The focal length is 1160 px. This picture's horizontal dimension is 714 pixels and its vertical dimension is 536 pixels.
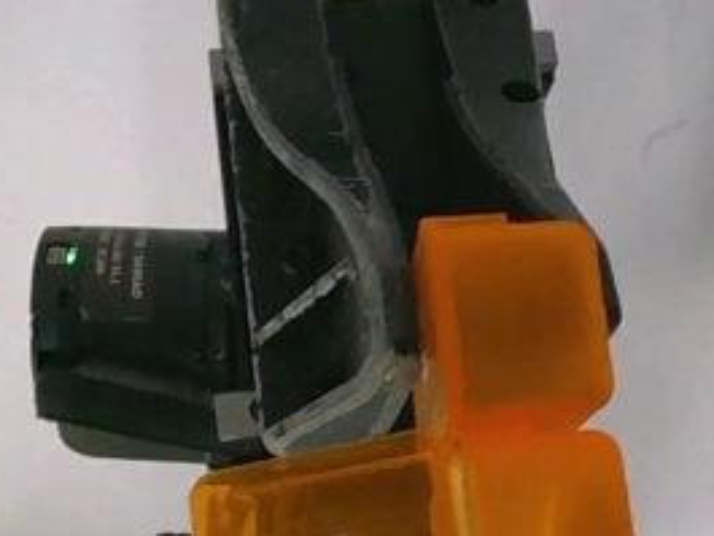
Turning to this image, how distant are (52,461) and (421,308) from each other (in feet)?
2.261

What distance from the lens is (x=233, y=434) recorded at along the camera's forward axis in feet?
1.110

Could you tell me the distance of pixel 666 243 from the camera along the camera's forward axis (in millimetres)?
766

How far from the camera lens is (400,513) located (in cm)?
14.8

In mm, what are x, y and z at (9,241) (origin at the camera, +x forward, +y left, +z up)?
(749, 211, 14)

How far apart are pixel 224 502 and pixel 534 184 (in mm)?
83

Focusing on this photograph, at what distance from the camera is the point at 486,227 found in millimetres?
153

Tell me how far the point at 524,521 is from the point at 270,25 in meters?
0.141

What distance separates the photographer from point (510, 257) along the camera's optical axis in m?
0.150

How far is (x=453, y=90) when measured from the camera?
0.237 meters

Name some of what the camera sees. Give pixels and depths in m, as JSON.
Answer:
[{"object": "cup", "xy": [416, 505], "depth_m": 0.147}]

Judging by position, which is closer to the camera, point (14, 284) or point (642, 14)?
point (642, 14)

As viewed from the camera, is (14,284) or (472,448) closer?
(472,448)

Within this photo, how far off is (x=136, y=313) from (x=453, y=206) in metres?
0.109

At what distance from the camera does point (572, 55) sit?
0.723 meters

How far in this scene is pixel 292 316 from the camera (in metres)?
0.234

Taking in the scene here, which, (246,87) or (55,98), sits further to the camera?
(55,98)

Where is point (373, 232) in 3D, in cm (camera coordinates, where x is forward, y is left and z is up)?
(18.0, -0.3, 0.5)
